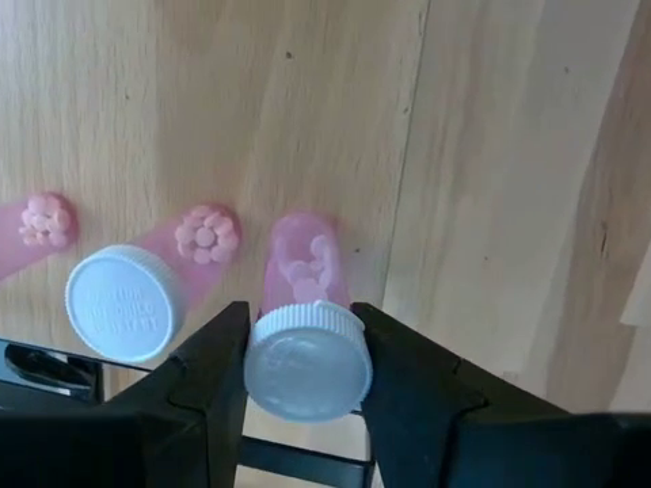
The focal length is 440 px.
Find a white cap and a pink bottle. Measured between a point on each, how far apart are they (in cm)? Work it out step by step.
White cap: at (308, 366), depth ≈ 8.4 cm
Pink bottle: at (145, 279), depth ≈ 9.2 cm
Difference across the image ≈ 3.7 cm
Depth difference = 9.2 - 8.4 = 0.8 cm
Straight-line distance = √(difference across the image² + depth difference²) = √(3.7² + 0.8²) = 3.8 cm
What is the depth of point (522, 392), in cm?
6.5
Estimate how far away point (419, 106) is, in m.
0.259
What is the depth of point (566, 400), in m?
0.296
